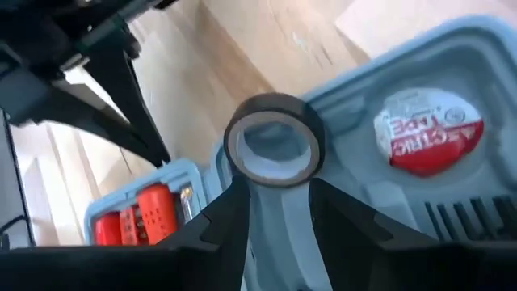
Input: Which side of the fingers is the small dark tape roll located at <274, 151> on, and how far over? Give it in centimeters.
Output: left 0.3
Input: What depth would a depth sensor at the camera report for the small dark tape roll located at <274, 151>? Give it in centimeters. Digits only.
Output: 12.5
